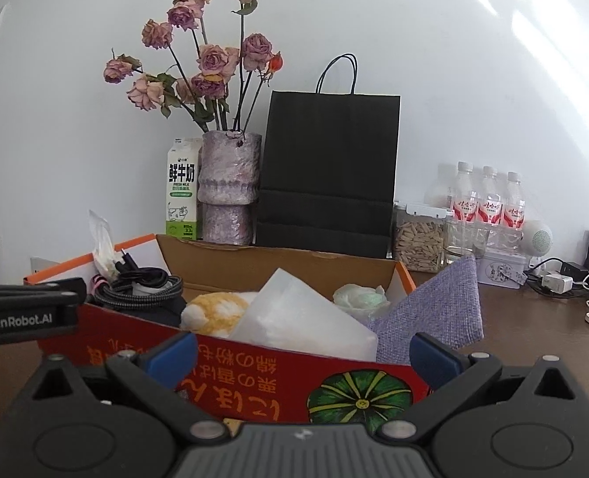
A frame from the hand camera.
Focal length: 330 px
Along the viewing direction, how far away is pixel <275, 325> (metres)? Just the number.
0.173
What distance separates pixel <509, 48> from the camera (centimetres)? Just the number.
55.2
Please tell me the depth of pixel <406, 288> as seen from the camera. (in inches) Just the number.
11.4
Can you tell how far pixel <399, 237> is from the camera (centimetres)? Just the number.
58.7
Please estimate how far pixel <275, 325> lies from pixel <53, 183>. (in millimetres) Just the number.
1107
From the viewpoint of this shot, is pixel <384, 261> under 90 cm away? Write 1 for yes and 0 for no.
1
